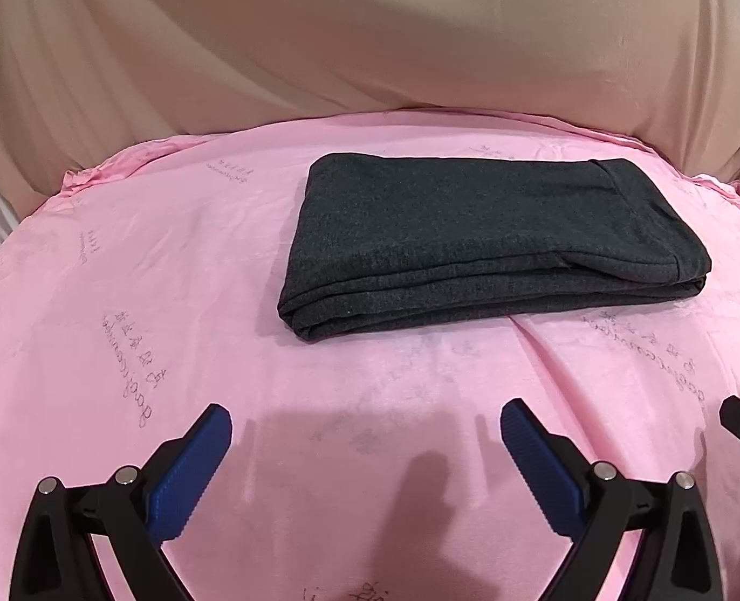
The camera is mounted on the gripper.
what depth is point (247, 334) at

17.0 centimetres

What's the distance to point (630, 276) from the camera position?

14.5 centimetres

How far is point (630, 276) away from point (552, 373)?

7.6 centimetres

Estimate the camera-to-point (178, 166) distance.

39.7 centimetres

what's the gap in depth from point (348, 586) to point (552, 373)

6.0 centimetres

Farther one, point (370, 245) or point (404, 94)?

point (404, 94)

